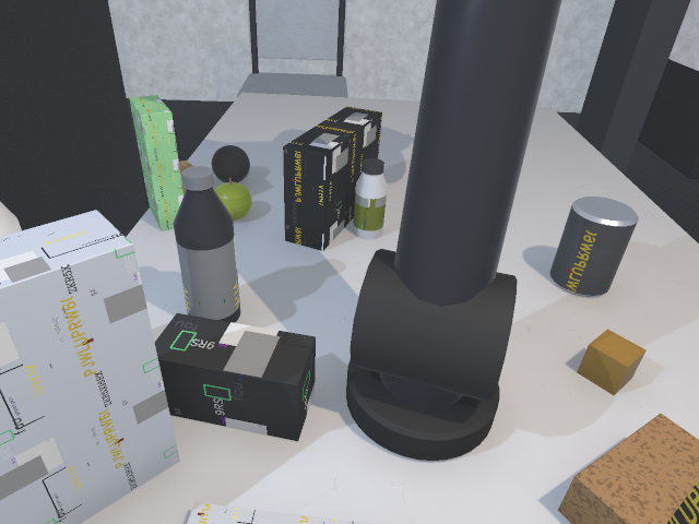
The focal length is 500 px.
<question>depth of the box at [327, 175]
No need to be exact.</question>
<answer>Somewhere near 0.65m.</answer>
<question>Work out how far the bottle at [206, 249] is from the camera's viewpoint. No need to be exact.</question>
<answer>0.50m or so.</answer>
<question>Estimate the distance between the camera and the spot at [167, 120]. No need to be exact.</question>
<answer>I'd estimate 0.66m.</answer>
